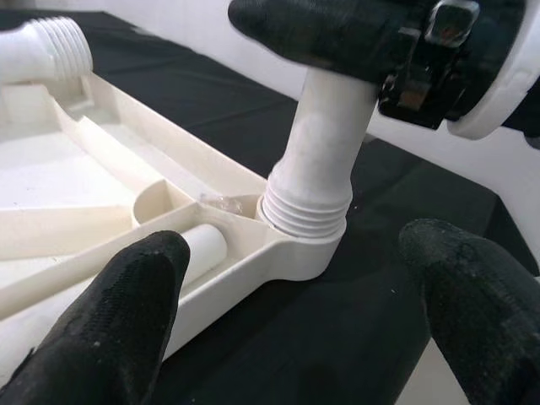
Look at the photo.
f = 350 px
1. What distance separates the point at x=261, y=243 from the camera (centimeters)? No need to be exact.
21 cm
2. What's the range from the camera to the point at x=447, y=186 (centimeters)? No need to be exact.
37 cm
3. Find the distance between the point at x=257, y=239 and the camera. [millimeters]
207 mm
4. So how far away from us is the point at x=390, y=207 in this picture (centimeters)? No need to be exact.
32 cm
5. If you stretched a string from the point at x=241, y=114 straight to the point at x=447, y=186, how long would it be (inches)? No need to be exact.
10 in
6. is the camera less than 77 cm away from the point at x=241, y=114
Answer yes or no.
yes
